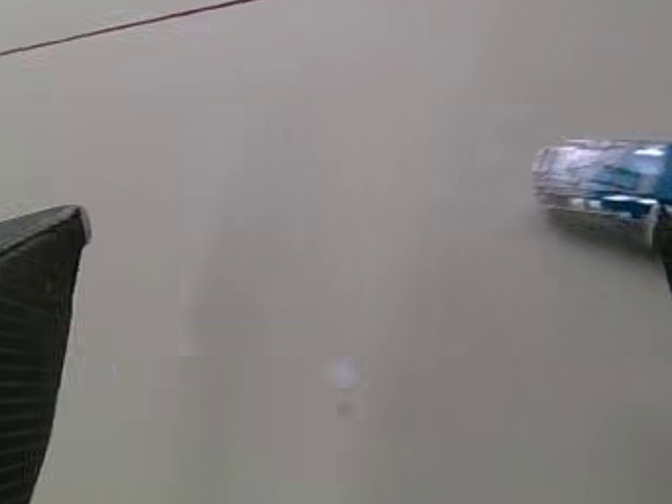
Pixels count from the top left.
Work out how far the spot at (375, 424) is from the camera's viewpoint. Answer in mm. 135 mm
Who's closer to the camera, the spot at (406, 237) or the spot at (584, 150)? the spot at (584, 150)
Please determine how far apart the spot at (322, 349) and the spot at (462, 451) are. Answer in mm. 34 mm
